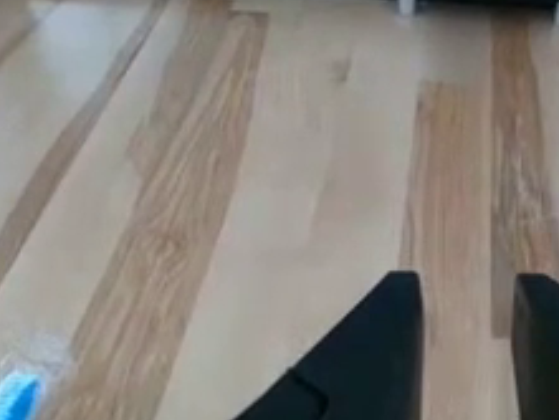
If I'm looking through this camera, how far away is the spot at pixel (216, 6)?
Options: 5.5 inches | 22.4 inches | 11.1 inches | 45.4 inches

22.4 inches

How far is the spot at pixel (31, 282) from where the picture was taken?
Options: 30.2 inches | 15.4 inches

15.4 inches

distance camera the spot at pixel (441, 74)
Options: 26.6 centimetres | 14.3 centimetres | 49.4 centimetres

49.4 centimetres

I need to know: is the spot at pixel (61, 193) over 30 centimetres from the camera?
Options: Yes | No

Yes

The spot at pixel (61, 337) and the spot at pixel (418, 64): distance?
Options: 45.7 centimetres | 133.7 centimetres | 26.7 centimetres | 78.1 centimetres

26.7 centimetres

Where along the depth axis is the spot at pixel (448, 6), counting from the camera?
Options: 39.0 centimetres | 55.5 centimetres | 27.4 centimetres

55.5 centimetres

